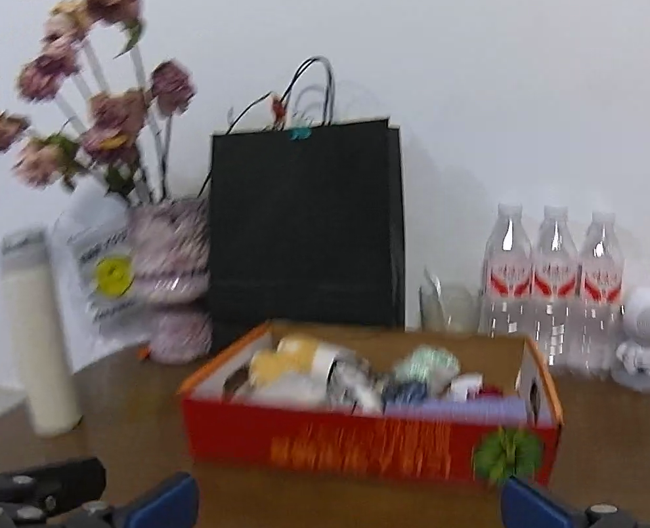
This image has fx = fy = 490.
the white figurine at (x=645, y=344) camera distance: 54cm
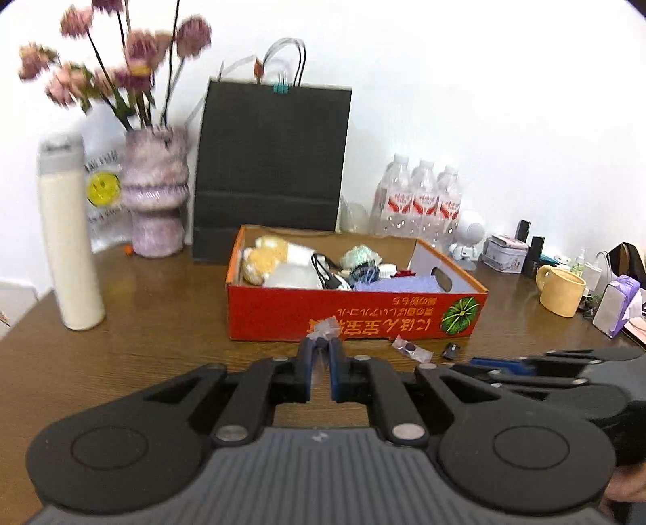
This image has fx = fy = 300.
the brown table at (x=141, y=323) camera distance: 32cm
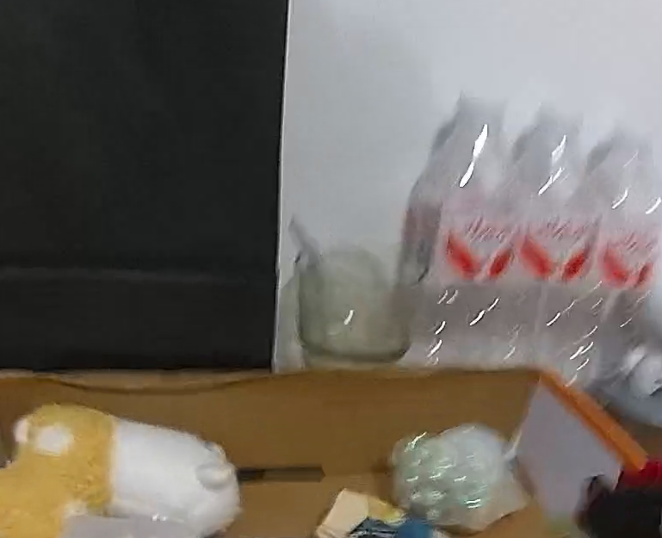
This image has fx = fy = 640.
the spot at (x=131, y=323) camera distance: 33cm
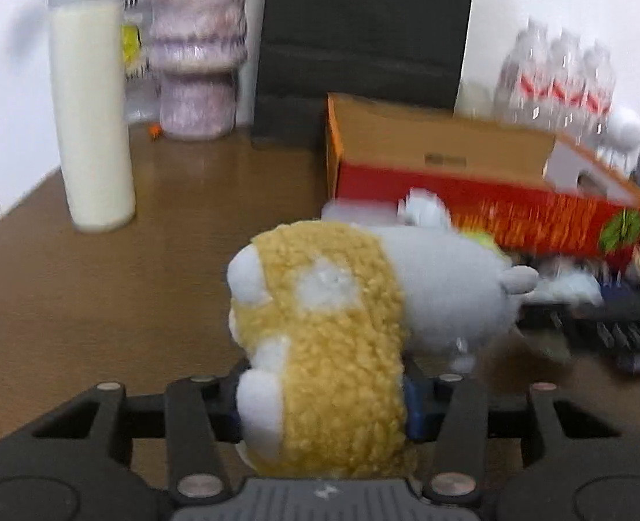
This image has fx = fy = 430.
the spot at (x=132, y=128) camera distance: 57cm
